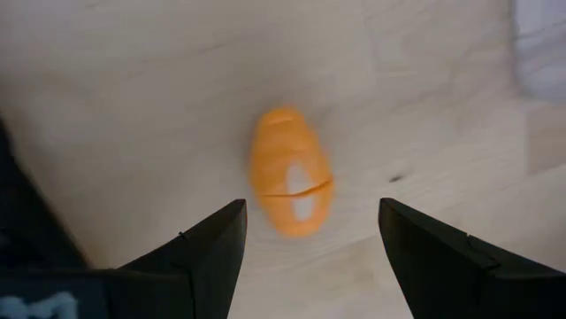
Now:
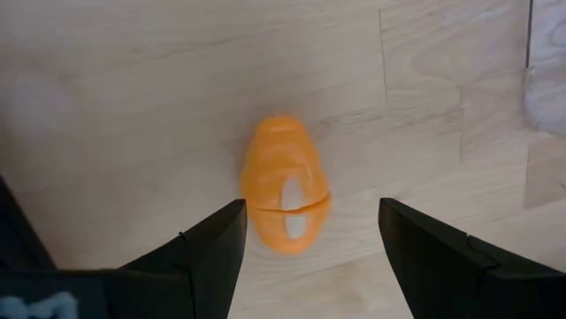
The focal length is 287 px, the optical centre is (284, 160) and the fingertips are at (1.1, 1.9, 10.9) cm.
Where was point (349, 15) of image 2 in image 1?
[335, 7]
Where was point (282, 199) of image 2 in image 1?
[287, 184]
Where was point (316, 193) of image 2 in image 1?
[319, 176]
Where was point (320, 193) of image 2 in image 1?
[323, 176]
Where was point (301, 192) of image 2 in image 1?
[304, 176]
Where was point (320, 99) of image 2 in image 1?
[316, 88]
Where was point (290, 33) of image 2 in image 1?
[282, 29]
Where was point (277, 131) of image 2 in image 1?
[275, 123]
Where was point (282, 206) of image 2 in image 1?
[287, 190]
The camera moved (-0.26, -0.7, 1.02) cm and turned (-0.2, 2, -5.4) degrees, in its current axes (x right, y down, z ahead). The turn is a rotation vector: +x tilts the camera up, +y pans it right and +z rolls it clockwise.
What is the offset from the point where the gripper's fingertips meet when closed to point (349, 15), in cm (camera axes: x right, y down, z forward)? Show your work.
Match in image 1: (335, 7)
Lens distortion: small
With the camera's turn undone = (335, 7) rotated by (0.2, -2, 5.4) degrees = (339, 12)
Shift in x = 339 - 349 = -10 px
Pixels from centre = 339 - 284 = 55 px
Depth = (focal length · move right - pixels from centre · move ahead) / shift = (287 · (-0.26) - 55 · 1.02) / (-10) = (-74.62 - 56.1) / (-10) = -130.72 / (-10) = 13.1 cm
Right of the camera = (x - centre x) · depth / focal length = (349 - 284) · 13.1 / 287 = 3.0 cm
Down from the camera = (y - centre y) · depth / focal length = (15 - 160) · 13.1 / 287 = -6.6 cm
Offset = (right, down, depth) - fingertips = (3.0, -6.6, 13.1) - (1.1, 1.9, 10.9) = (1.9, -8.5, 2.2) cm
Between the fingers? no
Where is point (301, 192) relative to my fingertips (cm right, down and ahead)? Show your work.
Match in image 1: (304, 176)
Lens distortion: small
With the camera's turn undone = (304, 176) rotated by (0.2, -2, 5.4) degrees = (292, 176)
Shift in y = 176 - 192 = -16 px
Pixels from centre = 176 - 160 = 16 px
Depth = (focal length · move down - pixels from centre · move ahead) / shift = (287 · (-0.7) - 16 · 1.02) / (-16) = (-200.9 - 16.32) / (-16) = -217.22 / (-16) = 13.6 cm
Right of the camera = (x - centre x) · depth / focal length = (301 - 284) · 13.6 / 287 = 0.8 cm
Down from the camera = (y - centre y) · depth / focal length = (192 - 160) · 13.6 / 287 = 1.5 cm
Offset = (right, down, depth) - fingertips = (0.8, 1.5, 13.6) - (1.1, 1.9, 10.9) = (-0.3, -0.4, 2.7) cm
Between the fingers? no
